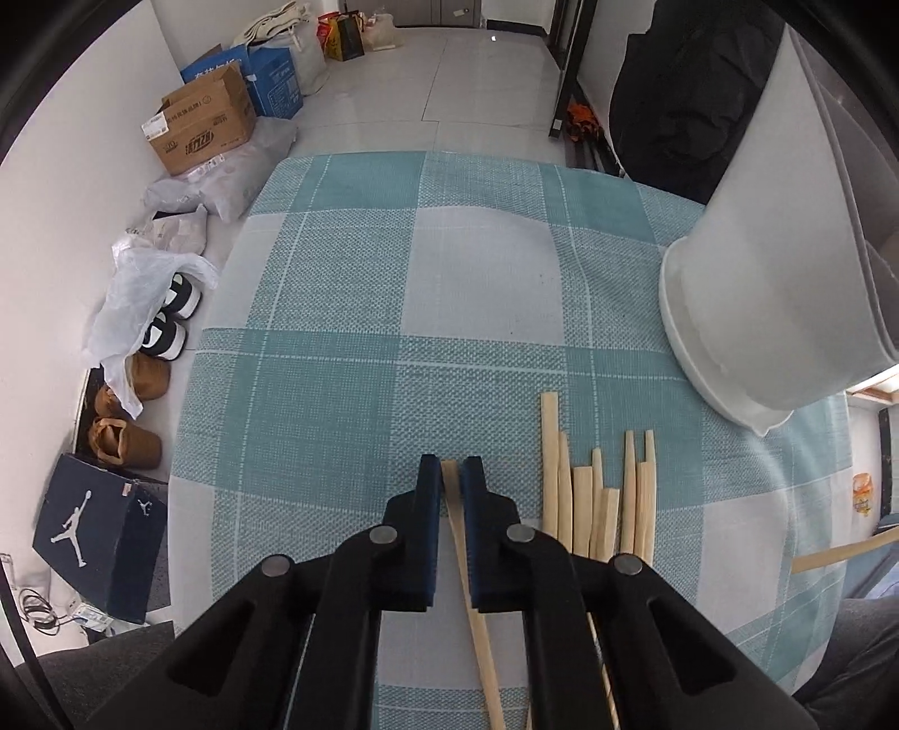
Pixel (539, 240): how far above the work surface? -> 0.0 inches
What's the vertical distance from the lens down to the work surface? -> 5.1 inches
